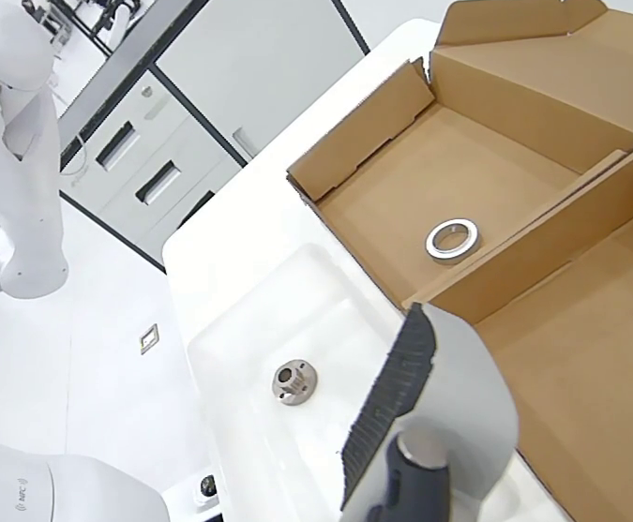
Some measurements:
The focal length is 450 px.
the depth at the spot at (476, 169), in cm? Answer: 58.5 centimeters
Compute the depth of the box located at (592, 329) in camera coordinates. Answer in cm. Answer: 41.9 centimeters
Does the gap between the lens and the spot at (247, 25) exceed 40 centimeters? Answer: Yes
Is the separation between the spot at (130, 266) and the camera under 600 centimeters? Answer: Yes
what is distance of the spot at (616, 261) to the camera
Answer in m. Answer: 0.445 meters
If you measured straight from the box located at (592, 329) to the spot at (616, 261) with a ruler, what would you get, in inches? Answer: 2.6 inches
